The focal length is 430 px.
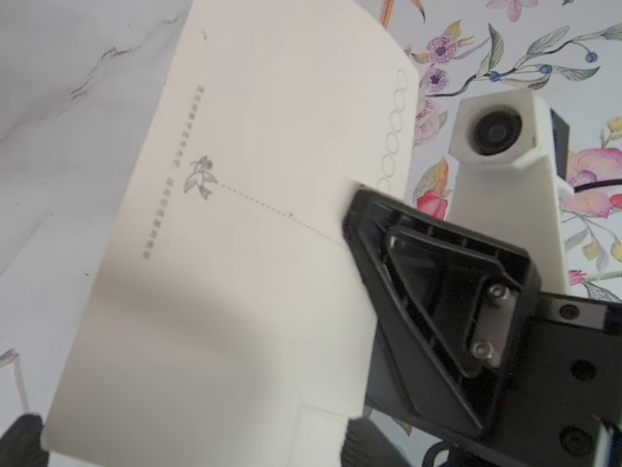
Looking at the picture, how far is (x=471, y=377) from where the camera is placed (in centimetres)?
15.1

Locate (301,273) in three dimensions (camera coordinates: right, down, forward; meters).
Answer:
(-0.004, 0.010, 0.126)

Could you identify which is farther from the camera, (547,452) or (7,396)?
(7,396)

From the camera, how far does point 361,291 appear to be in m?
0.140

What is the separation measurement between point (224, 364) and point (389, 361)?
5.9 cm

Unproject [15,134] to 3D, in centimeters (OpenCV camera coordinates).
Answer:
(-18.0, -5.7, 22.8)

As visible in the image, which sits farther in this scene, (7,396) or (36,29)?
(36,29)

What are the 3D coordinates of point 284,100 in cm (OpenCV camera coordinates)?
(-0.8, -3.5, 11.9)

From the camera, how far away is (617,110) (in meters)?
0.638

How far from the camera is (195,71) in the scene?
0.330 ft

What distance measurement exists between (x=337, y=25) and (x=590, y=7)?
633 mm

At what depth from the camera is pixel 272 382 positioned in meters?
0.119

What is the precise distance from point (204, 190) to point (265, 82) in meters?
0.033

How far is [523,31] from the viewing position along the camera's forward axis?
641 millimetres

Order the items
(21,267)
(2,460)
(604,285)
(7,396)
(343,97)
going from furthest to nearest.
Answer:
(604,285)
(21,267)
(7,396)
(343,97)
(2,460)

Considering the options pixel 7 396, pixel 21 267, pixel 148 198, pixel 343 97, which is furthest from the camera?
pixel 21 267

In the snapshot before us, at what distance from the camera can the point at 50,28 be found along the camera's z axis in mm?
273

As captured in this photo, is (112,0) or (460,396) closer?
(460,396)

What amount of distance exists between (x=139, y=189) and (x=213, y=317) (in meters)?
0.035

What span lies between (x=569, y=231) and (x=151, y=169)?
2.213ft

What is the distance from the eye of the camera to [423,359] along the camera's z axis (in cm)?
14.1

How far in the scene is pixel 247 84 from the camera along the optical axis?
0.110 m

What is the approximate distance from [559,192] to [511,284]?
0.061 meters
